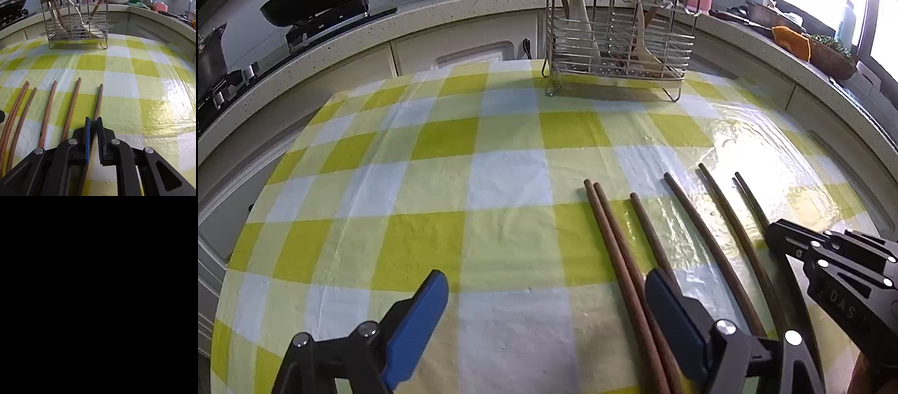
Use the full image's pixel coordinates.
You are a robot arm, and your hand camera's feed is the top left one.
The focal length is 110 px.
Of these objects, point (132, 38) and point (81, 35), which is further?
point (132, 38)

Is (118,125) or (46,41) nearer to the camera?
(118,125)

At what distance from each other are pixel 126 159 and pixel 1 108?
0.708 feet

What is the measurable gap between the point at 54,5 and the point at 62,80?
17.5 centimetres

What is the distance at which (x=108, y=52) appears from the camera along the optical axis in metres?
0.241

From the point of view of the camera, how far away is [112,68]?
0.664 ft

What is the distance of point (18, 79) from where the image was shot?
0.189m

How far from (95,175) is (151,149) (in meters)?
0.069

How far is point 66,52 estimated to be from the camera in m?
0.244

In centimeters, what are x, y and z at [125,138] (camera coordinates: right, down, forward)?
(3.4, 4.9, 12.2)

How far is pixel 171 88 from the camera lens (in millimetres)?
173

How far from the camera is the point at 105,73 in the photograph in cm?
19.3

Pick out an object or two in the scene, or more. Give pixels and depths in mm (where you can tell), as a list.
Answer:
- wire utensil rack [76, 23]
- yellow-checked tablecloth [126, 87]: 174 mm

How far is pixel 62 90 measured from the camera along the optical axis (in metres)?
0.168

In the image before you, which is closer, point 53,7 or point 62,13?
point 53,7

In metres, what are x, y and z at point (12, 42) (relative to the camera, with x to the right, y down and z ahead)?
(-0.432, -0.279, 0.367)

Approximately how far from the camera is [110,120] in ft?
0.450

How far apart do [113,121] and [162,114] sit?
3.08 inches
